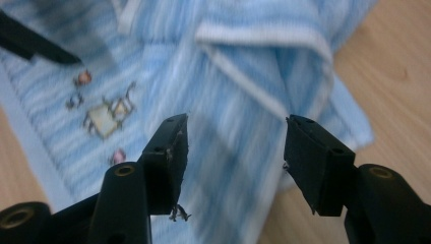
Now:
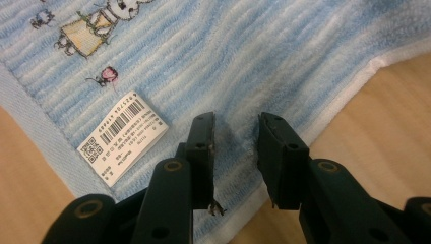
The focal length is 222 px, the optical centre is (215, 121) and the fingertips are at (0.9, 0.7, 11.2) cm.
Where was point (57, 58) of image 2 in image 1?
[81, 136]
